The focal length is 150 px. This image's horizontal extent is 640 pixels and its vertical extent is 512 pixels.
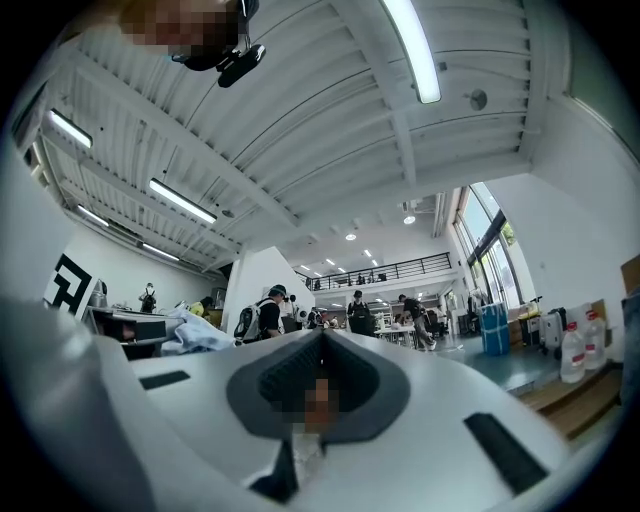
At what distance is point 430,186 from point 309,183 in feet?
5.37

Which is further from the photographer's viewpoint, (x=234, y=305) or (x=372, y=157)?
(x=234, y=305)

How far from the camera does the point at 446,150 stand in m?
1.35

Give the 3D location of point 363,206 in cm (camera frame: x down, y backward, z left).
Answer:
(-71.5, -208.3, -57.4)

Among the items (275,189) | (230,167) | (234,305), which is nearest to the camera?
(230,167)

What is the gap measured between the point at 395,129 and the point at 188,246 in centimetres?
513.8

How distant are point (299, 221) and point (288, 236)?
1.203 feet

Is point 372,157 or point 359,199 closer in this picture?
point 372,157

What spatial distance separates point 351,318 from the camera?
110.15 inches

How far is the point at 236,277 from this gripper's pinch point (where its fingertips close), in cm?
370.8

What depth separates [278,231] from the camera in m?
2.89

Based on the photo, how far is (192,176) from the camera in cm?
168.6

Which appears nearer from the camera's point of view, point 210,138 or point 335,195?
point 210,138

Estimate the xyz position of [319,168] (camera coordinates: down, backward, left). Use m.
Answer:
(-1.125, -1.784, 0.053)

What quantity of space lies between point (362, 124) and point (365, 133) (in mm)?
291

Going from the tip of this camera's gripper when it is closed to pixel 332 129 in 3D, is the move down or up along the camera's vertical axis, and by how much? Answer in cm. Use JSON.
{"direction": "up", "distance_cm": 138.9}

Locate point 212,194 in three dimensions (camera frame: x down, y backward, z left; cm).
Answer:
(-101.3, -205.9, 182.6)

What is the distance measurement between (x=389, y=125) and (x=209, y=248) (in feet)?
15.88

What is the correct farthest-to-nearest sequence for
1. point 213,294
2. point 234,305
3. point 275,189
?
point 213,294
point 234,305
point 275,189

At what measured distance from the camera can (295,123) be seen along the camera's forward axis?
1260 mm

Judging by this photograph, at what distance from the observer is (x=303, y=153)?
156.3 cm

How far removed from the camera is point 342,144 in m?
1.49

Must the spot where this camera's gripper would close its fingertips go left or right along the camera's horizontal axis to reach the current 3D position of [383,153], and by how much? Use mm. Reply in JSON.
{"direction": "right", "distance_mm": 728}

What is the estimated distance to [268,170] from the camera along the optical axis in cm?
177.3

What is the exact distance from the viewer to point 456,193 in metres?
4.05

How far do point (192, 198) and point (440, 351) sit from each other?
20.708ft

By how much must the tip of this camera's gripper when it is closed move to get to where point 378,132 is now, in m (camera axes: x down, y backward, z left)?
(-1.399, -1.217, -0.603)
